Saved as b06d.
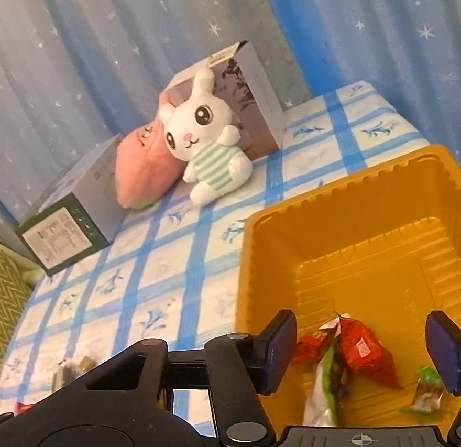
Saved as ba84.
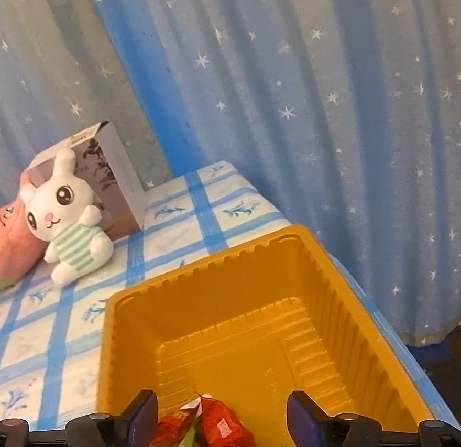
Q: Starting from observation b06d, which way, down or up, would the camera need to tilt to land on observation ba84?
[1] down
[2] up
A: 2
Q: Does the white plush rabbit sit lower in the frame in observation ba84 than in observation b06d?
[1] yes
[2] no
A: 1
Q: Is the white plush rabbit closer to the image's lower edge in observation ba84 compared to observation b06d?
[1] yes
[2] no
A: 1
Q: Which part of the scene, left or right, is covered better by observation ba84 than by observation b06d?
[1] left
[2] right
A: 2
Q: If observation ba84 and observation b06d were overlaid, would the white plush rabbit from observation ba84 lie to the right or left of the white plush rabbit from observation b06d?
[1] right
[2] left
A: 2
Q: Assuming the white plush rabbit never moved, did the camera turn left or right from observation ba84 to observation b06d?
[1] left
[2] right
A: 1
